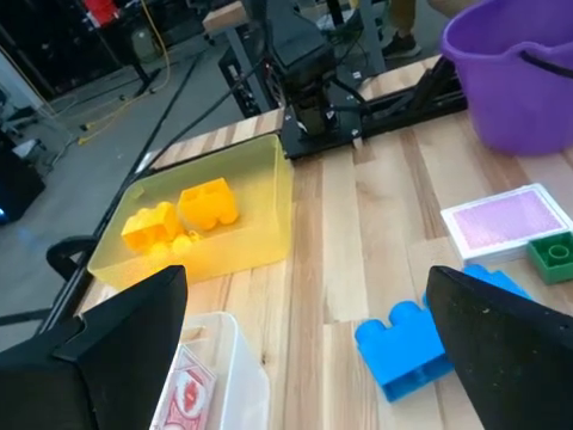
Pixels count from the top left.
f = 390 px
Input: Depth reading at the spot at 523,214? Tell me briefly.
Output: That's 35.2 cm.
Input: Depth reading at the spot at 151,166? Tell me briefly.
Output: That's 77.5 cm.
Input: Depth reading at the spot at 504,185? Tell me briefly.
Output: That's 40.5 cm.
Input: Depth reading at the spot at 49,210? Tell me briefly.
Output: That's 302.8 cm.
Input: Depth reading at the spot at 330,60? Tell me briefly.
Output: That's 48.9 cm.
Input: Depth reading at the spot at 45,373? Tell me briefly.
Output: That's 5.1 cm.
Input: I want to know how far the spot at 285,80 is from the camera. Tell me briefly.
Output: Approximately 48.2 cm.
